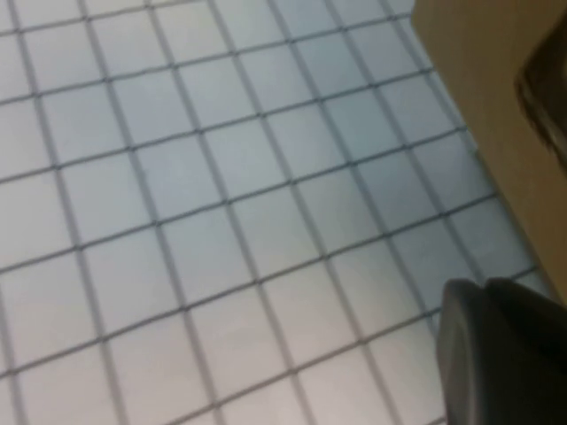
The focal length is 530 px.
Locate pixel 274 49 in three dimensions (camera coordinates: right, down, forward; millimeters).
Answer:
(-2, -117, 369)

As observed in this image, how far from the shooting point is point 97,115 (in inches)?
12.55

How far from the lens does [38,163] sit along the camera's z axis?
0.299m

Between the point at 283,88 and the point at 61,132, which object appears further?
the point at 283,88

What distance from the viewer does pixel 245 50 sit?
36.5 centimetres

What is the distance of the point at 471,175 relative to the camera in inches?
13.86

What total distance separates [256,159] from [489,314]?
0.242 m

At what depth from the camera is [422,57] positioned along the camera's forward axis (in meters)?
0.392

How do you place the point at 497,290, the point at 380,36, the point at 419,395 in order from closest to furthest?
the point at 497,290, the point at 419,395, the point at 380,36

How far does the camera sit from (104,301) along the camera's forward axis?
10.69 inches

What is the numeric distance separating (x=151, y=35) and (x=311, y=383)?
0.241 meters

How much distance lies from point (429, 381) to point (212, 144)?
0.598 feet

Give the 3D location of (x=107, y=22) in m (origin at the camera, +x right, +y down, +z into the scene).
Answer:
(-0.110, -0.128, 0.351)

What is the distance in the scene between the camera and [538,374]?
0.078 meters

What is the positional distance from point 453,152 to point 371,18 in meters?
0.123

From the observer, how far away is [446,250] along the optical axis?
0.324m

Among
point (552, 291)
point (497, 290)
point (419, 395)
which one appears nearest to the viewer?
point (497, 290)

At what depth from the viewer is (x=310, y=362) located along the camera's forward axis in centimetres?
27.8

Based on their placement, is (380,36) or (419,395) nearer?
(419,395)

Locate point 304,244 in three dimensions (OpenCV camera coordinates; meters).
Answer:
(0.016, 0.015, 0.307)

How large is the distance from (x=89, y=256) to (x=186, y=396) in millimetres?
88

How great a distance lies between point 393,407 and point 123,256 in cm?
16.1

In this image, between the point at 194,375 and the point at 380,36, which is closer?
the point at 194,375
